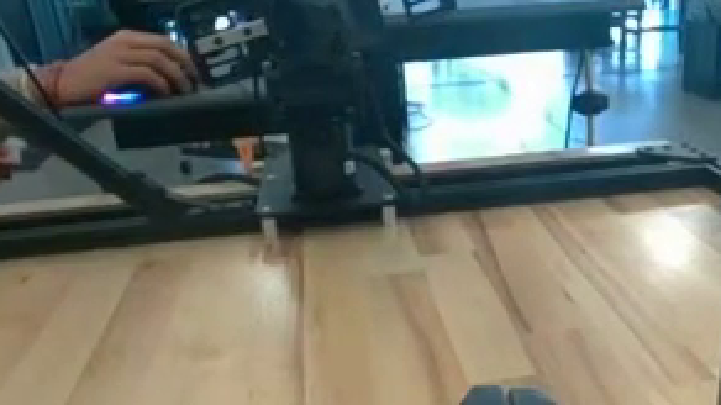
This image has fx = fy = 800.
measured depth of the point at x=124, y=351 (inches)	21.0
depth to the point at x=420, y=342 (inches)	19.9
deeper of the point at x=253, y=112 and the point at x=233, y=196	point at x=253, y=112
distance from camera to the point at x=438, y=384 (inches)	17.9
